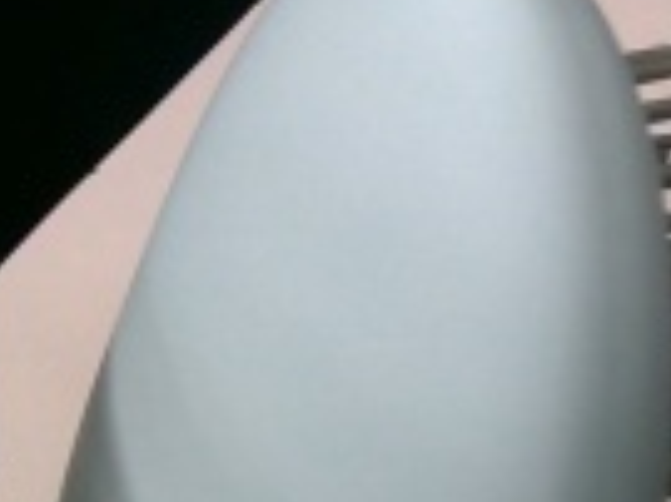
distance from camera to the point at (47, 330) ... 481 millimeters.
measured depth of the point at (62, 42) ... 1246 millimeters.
the point at (2, 82) camera depth ... 1207 millimeters.
the point at (77, 216) z-depth ... 527 millimeters.
